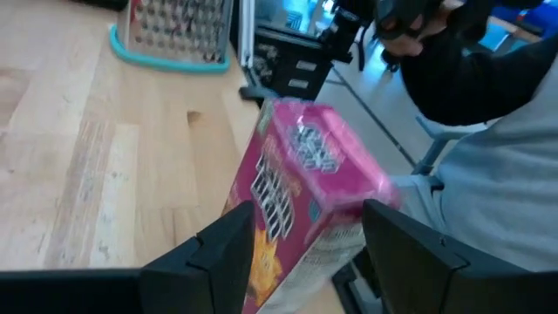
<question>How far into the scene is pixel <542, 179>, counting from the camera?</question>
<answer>17.0 inches</answer>
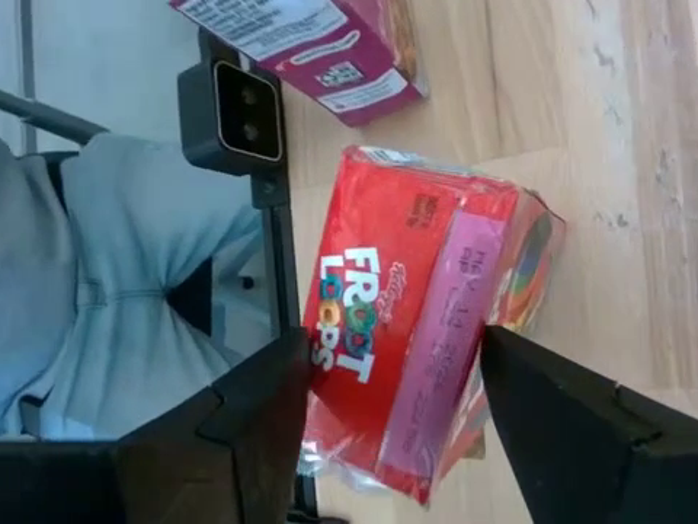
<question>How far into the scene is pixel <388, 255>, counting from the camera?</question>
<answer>3.9 inches</answer>
